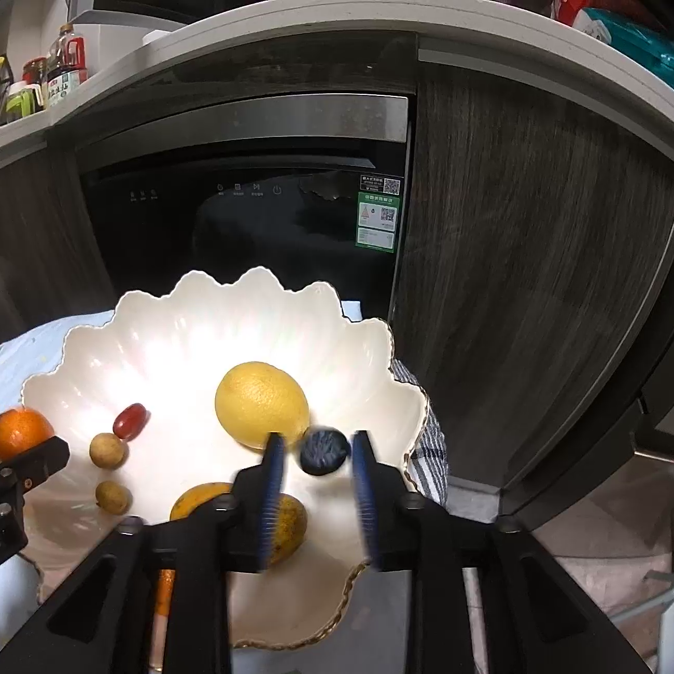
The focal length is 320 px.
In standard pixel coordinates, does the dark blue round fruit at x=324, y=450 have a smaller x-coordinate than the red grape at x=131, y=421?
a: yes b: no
b
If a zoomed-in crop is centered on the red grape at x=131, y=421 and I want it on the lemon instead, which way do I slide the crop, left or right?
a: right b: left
a
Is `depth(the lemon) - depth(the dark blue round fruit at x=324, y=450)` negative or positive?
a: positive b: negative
a
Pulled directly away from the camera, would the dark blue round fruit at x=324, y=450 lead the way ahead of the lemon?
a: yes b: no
b
